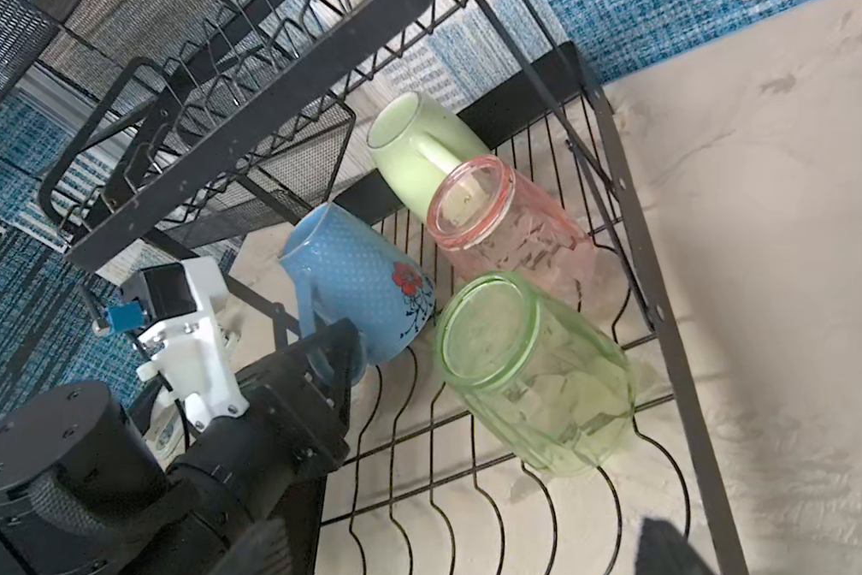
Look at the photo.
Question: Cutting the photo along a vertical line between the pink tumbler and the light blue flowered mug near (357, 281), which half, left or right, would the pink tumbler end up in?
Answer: Right.

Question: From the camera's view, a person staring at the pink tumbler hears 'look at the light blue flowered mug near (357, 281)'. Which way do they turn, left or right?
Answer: Left.

